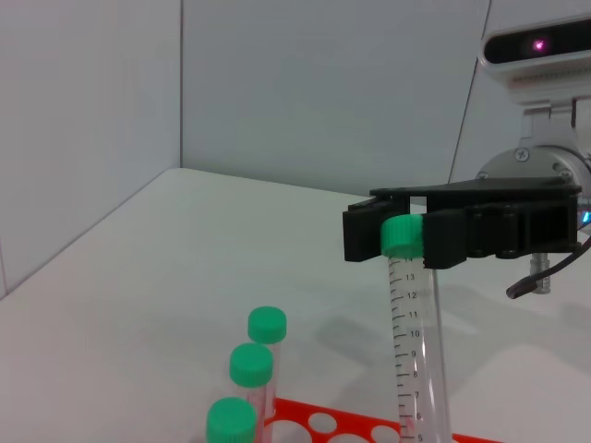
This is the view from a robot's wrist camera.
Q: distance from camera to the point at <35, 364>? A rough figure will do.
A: Around 42 centimetres.
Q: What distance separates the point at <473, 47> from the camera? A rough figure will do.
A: 69 centimetres or so.
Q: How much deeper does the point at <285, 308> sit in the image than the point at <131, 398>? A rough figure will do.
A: Looks like 12 centimetres.
